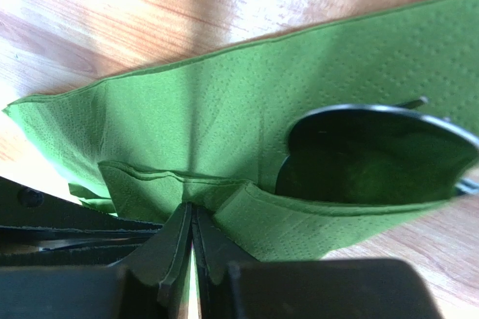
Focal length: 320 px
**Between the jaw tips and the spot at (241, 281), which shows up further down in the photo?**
the spot at (241, 281)

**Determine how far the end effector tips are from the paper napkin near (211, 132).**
0.053 meters

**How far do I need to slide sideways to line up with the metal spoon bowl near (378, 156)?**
0.047 meters right

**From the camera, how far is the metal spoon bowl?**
0.080 meters

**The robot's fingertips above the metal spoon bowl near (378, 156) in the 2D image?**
no

